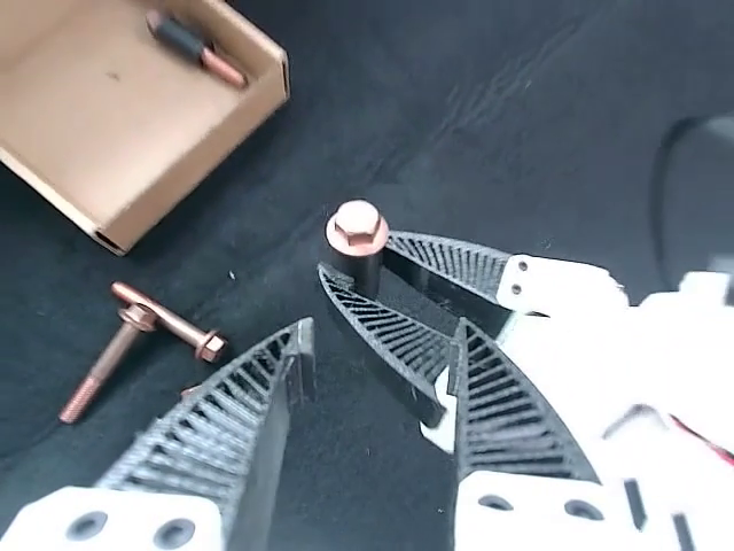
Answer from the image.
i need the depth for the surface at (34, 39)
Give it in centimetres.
32.3 centimetres, roughly.
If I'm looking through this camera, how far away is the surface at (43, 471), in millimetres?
281 millimetres.
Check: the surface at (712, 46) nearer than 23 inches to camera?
yes
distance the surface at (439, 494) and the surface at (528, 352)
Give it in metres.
About 0.155 metres apart.
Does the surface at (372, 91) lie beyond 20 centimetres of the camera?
yes
